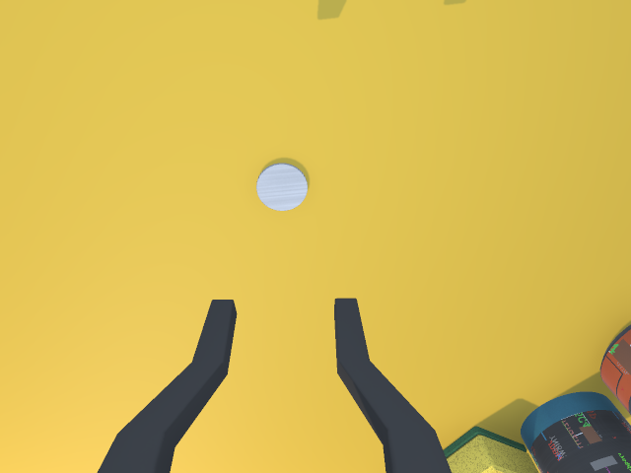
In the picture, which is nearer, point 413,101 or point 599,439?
point 413,101

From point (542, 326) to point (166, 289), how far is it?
0.23 m

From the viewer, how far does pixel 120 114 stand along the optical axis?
0.541 ft

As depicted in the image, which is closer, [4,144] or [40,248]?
[4,144]

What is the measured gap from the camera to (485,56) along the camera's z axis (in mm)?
164

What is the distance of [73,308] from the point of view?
0.21 metres

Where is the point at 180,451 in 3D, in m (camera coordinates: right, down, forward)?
(-0.097, 0.155, 0.289)

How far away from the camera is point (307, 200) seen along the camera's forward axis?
0.19 metres

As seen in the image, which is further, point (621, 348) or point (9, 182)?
point (621, 348)

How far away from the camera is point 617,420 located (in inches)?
10.74

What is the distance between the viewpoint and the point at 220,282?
0.700ft

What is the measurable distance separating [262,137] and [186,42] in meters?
0.05

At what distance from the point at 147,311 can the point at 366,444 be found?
0.634ft

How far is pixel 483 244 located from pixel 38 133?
0.21 m

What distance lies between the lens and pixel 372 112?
173 mm

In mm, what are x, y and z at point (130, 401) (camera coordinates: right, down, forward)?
(-118, 105, 257)

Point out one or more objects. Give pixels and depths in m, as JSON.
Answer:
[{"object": "coin", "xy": [282, 186], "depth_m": 0.185}]

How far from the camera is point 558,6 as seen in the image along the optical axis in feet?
0.52
